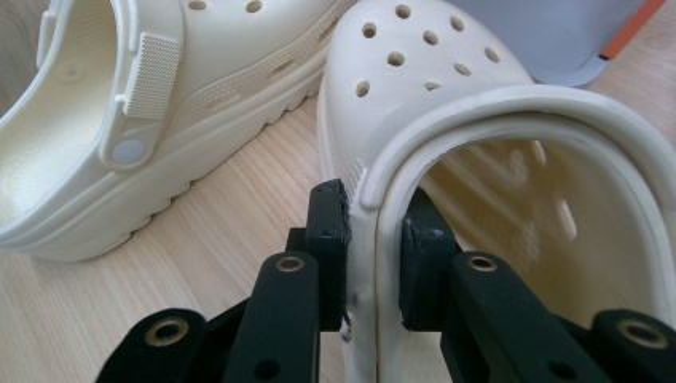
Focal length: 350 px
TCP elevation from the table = 8 centimetres.
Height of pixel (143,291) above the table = 0 centimetres.
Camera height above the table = 19 centimetres.
